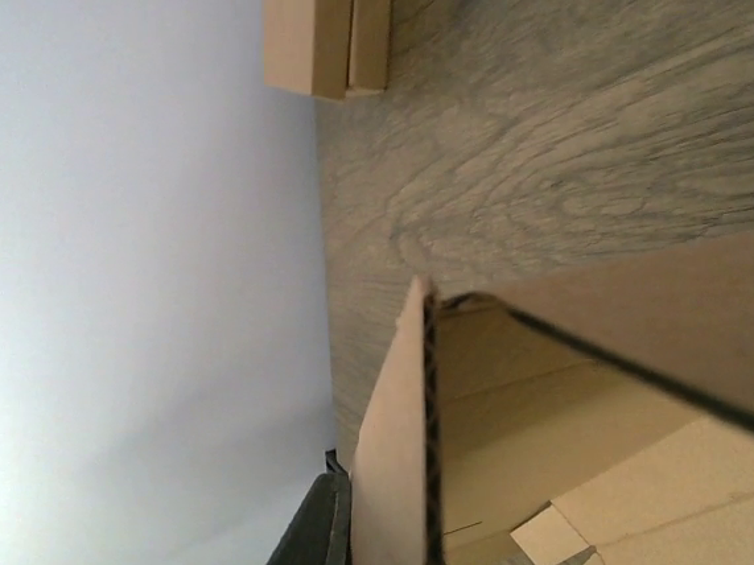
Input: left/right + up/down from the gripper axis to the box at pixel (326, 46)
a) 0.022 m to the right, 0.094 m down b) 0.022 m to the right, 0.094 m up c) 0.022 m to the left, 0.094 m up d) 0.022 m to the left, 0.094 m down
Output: c) 0.022 m to the left, 0.094 m up
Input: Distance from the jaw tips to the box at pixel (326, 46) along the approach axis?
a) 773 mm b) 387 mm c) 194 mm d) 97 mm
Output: b) 387 mm
